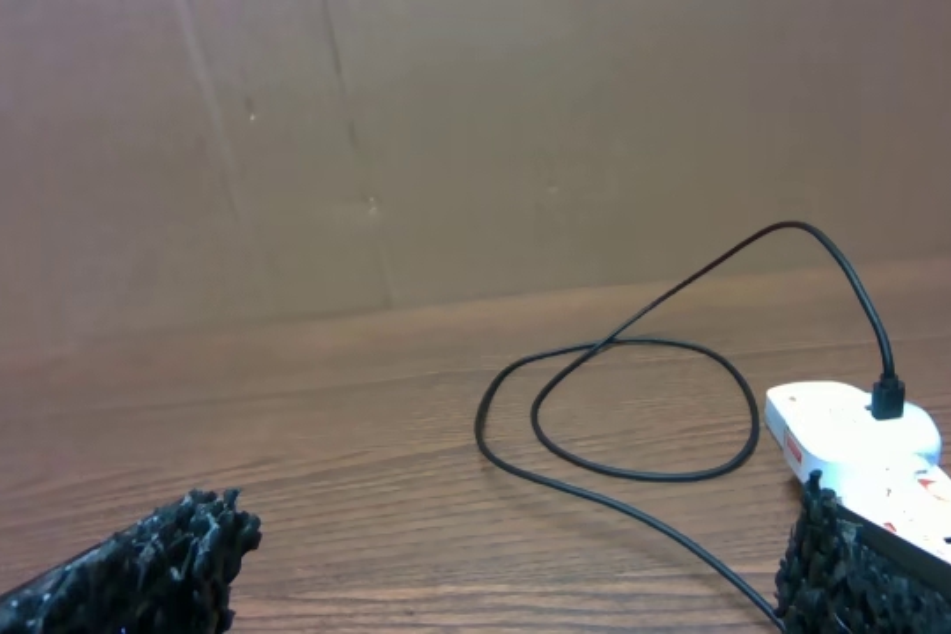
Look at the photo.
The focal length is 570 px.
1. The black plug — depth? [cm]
28.2 cm
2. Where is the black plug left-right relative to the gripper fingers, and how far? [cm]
Right by 18.3 cm
